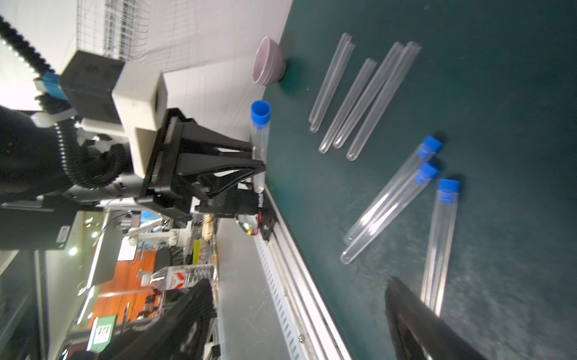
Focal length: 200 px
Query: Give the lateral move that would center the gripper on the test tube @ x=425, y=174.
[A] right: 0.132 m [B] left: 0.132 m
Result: [A]
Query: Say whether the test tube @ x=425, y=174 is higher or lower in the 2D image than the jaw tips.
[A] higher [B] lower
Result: [A]
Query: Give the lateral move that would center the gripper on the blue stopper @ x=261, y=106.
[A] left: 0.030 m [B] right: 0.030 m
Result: [A]
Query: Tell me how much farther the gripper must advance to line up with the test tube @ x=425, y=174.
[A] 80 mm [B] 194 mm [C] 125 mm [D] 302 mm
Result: [C]
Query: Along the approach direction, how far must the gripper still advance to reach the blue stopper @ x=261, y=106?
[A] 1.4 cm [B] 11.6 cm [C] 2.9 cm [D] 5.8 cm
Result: [B]
